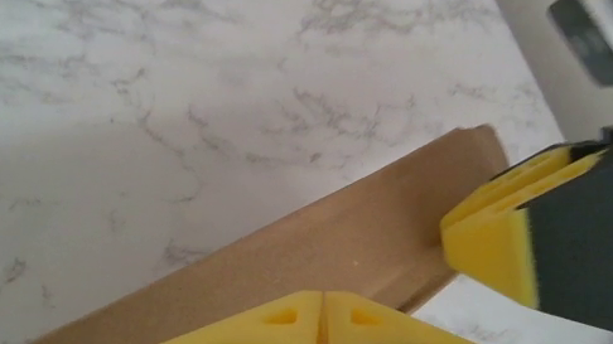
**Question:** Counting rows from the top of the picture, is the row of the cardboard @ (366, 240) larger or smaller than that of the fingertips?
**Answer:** Smaller

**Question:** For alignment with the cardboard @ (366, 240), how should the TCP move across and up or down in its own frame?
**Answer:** 1.5 centimeters to the right, then 5.0 centimeters down

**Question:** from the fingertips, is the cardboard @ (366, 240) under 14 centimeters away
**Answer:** Yes

